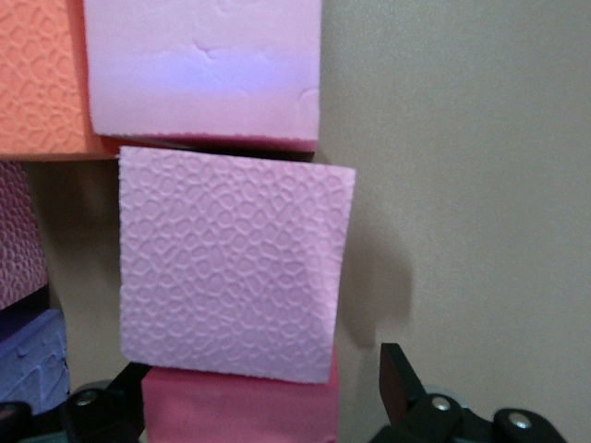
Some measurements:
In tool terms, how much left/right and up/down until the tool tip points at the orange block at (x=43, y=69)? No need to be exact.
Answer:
left by 5 cm, then up by 11 cm
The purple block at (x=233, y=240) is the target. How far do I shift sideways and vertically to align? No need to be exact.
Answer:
left by 1 cm, then up by 6 cm
